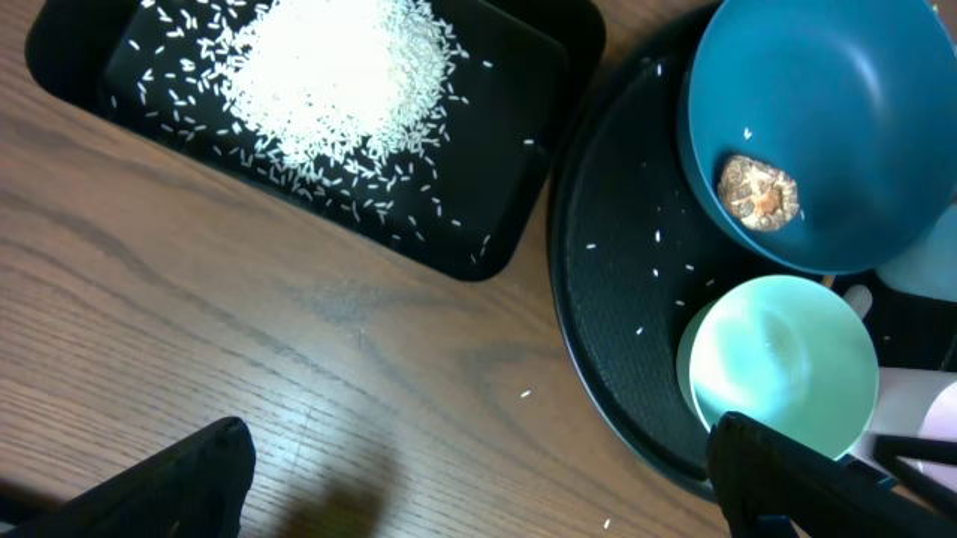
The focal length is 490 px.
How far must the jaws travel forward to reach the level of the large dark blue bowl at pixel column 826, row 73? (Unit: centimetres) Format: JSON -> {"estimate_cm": 30}
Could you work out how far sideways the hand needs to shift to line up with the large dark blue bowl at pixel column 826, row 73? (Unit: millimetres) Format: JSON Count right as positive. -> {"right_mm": 248}
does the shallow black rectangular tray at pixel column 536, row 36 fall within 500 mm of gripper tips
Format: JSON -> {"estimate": true}
